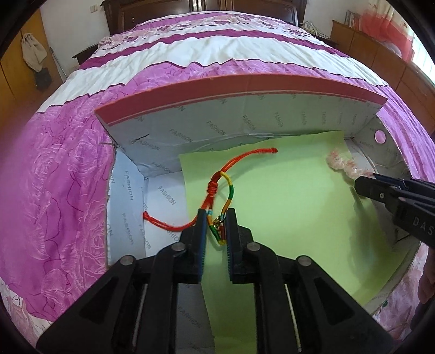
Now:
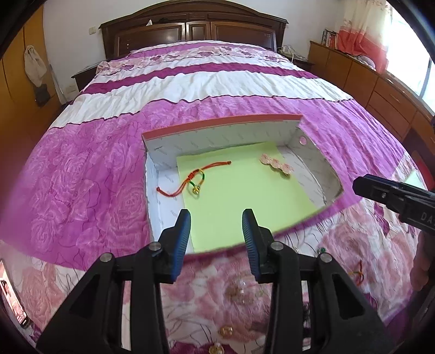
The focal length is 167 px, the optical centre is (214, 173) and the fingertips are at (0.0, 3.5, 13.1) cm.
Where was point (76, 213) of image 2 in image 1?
[34, 248]
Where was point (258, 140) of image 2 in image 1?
[330, 127]
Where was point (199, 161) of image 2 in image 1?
[224, 160]
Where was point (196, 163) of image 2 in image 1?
[218, 165]
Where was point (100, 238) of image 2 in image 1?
[69, 288]
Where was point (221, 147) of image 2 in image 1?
[267, 136]
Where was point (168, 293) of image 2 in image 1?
out of view
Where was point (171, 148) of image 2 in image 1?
[167, 138]
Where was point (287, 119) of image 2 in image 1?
[367, 97]
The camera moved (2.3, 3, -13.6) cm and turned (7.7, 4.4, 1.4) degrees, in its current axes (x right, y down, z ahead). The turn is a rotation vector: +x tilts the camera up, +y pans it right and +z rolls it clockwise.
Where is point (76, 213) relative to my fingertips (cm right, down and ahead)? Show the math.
In image 1: (34, 248)
Lens distortion: too large to triangulate
Estimated depth ≈ 19.3 cm
Right of the camera ≈ -21.9 cm
Down from the camera ≈ 6.4 cm
Offset = (right, down, depth) − fingertips = (-21.9, 6.4, 19.3) − (0.0, 3.5, 13.1) = (-21.9, 2.9, 6.2) cm
If I closed now, would that point be between the fingertips? no
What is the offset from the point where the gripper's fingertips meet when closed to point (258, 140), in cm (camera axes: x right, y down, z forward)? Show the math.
In image 1: (330, 127)
Lens distortion: too large to triangulate
Estimated depth ≈ 29.1 cm
Right of the camera ≈ 7.9 cm
Down from the camera ≈ -6.0 cm
Offset = (right, down, depth) − fingertips = (7.9, -6.0, 29.1) − (0.0, 3.5, 13.1) = (7.9, -9.5, 16.0) cm
If I closed now, would that point be between the fingertips? no
